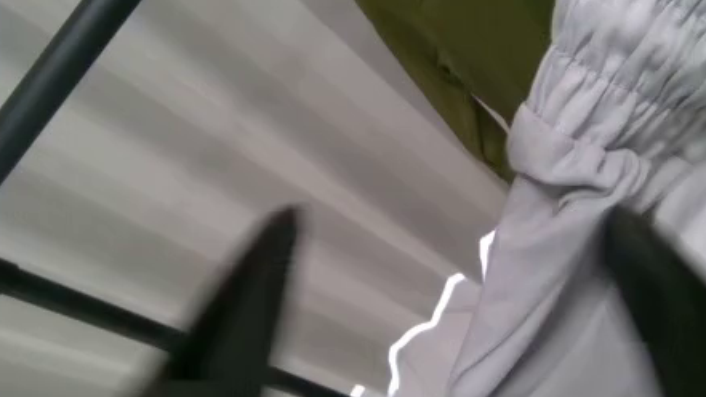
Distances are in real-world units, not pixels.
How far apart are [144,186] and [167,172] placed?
5.1 centimetres

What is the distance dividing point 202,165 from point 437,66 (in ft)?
2.063

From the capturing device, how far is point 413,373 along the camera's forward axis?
1460 mm

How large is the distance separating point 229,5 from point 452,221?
0.746m

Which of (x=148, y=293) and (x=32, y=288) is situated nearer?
(x=32, y=288)

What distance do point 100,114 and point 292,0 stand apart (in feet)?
1.295

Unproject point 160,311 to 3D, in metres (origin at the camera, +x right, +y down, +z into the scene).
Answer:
(-0.404, 0.242, 1.140)

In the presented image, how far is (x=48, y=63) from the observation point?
354mm

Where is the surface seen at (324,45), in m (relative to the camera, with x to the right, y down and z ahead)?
(-0.052, -0.298, 1.049)

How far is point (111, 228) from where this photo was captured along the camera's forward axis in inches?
42.12

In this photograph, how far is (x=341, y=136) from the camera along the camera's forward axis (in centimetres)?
115.3

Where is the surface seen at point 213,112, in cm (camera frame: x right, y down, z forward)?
(-26.0, -16.1, 103.5)

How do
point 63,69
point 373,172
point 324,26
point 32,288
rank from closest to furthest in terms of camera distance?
point 63,69
point 32,288
point 324,26
point 373,172

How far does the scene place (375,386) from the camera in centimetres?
148.0

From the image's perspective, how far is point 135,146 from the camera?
101.9cm

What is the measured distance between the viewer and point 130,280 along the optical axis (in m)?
1.111

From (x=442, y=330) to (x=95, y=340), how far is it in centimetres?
86.9

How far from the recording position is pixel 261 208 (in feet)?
3.740

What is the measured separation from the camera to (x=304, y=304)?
1354 mm

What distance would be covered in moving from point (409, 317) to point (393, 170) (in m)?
0.490

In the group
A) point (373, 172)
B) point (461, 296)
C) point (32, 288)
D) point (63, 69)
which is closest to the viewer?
point (63, 69)

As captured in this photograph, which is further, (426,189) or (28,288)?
(426,189)

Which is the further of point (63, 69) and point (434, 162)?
point (434, 162)
